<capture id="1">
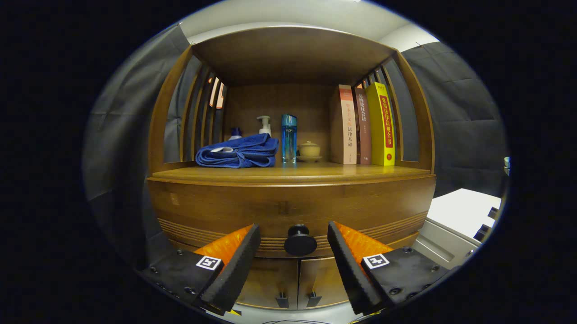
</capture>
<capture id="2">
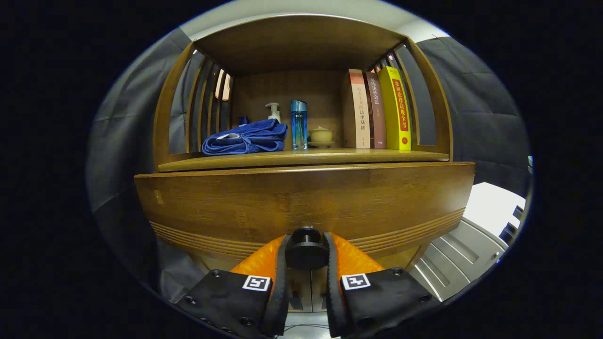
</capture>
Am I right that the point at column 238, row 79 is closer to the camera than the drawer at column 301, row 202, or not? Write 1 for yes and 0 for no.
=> 0
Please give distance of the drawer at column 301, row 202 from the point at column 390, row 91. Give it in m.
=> About 0.401m.
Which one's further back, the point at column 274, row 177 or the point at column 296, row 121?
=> The more distant is the point at column 296, row 121.
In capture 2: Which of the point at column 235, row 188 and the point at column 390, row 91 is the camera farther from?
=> My answer is the point at column 390, row 91.
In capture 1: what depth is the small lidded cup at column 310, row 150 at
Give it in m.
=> 0.485m or so.
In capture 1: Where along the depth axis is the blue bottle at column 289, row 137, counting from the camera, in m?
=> The blue bottle at column 289, row 137 sits about 0.509m away.
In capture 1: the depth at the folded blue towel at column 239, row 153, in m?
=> Around 0.295m.
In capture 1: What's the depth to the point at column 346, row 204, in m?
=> Estimated at 0.199m.
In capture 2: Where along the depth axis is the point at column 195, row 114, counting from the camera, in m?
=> Its depth is about 0.305m.
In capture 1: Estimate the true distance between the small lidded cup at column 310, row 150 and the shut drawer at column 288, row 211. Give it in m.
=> My estimate is 0.325m.
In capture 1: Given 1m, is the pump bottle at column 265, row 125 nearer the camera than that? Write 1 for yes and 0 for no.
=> 1
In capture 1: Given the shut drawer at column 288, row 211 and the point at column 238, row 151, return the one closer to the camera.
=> The shut drawer at column 288, row 211 is nearer the lens.
